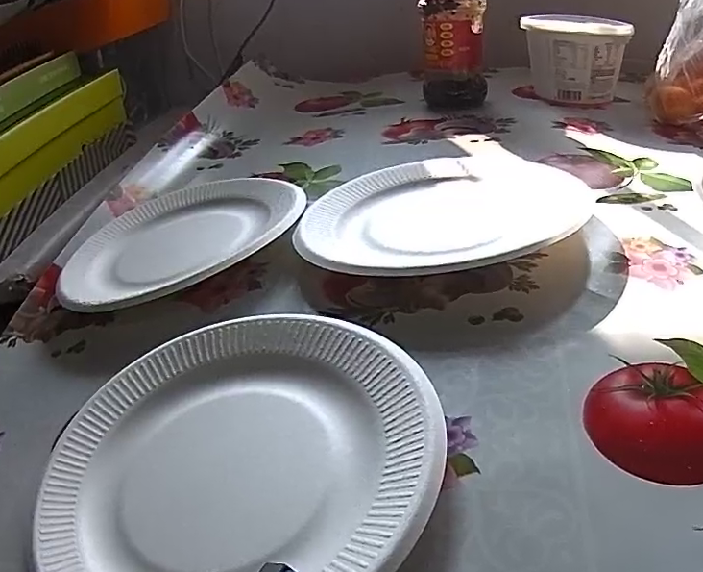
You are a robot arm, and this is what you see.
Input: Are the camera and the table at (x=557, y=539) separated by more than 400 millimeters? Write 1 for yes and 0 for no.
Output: 0
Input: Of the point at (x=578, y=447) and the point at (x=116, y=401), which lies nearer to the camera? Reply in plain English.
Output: That's the point at (x=578, y=447).
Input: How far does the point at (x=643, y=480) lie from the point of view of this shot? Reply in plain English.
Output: Maybe 180 millimeters.
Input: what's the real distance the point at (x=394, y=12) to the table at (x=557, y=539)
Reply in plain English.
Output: Around 742 millimeters, point to point.
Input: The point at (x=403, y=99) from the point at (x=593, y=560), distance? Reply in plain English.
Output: About 566 millimeters, straight-line.
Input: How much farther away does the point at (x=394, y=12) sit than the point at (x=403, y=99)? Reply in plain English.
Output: 111 millimeters farther.
